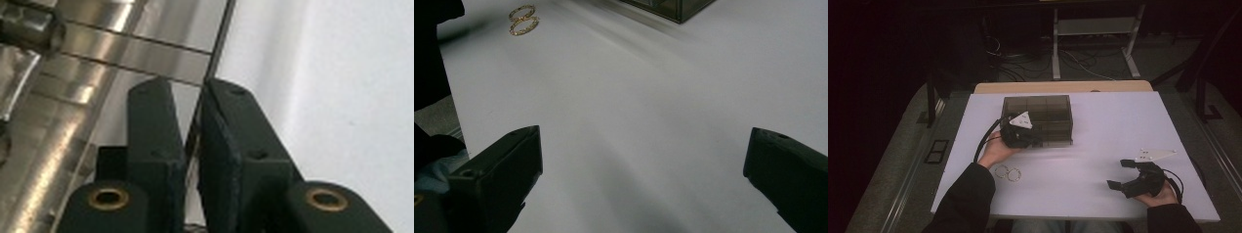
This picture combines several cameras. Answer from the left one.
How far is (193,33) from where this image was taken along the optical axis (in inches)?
7.99

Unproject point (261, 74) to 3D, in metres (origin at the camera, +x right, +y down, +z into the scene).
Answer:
(0.021, -0.017, 0.198)

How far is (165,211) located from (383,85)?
0.469ft

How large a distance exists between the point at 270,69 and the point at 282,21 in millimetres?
24

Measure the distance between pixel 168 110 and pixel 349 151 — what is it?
10.9 cm

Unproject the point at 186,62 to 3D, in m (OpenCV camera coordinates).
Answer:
(-0.009, -0.021, 0.196)

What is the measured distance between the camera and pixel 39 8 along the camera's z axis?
0.091m

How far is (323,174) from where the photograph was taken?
0.182 m

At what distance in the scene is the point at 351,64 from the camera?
20.3 cm

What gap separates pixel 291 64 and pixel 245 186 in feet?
0.419

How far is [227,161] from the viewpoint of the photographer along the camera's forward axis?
0.274 feet

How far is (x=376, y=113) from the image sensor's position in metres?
0.195

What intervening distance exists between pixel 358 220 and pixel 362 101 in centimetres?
13.3

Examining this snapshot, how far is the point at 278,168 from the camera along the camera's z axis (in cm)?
8.0

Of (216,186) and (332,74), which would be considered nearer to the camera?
(216,186)

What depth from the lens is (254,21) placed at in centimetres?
20.8

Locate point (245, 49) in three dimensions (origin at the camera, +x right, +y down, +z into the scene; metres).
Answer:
(0.015, -0.027, 0.202)

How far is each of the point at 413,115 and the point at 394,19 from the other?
0.145 feet

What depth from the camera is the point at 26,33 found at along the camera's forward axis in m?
0.089
